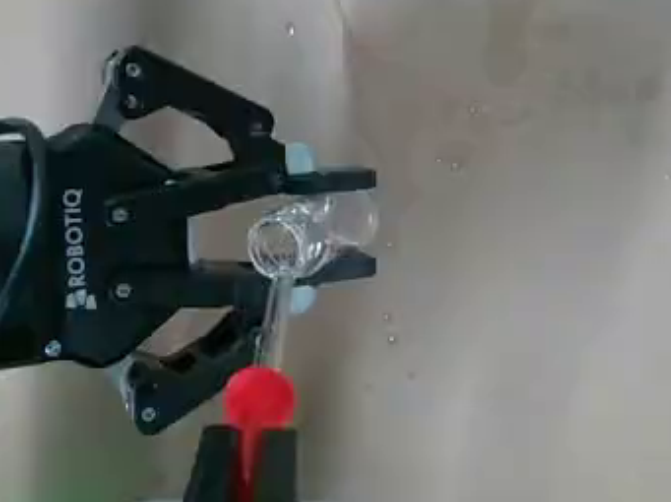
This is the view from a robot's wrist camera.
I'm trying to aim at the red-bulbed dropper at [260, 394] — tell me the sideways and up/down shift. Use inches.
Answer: 0.0 inches right, 0.4 inches up.
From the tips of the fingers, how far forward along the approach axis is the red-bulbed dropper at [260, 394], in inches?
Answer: About 0.5 inches.
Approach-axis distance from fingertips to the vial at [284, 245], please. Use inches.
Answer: About 4.4 inches.
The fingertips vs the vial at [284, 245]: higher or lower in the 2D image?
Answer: Lower.
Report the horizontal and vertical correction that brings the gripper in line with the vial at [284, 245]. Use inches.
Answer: 0.2 inches right, 1.0 inches up.
